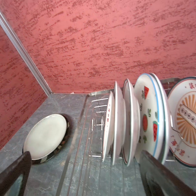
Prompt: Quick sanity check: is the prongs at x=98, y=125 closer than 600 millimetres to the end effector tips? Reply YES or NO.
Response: YES.

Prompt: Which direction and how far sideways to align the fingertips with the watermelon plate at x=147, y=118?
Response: Right 15.3 centimetres.

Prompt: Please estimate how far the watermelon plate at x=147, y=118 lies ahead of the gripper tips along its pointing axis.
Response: 14.3 centimetres.

